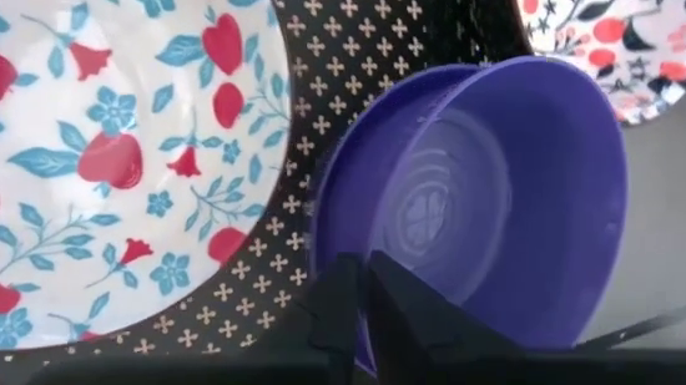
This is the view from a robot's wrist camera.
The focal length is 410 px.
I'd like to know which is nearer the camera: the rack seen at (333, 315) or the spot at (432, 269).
the rack seen at (333, 315)

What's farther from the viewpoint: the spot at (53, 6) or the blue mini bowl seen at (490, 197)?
the blue mini bowl seen at (490, 197)

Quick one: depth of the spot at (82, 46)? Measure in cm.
approximately 12.1 cm

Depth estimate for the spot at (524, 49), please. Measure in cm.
approximately 14.7 cm

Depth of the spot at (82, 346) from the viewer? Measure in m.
approximately 0.141 m

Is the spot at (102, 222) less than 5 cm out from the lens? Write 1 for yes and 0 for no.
0

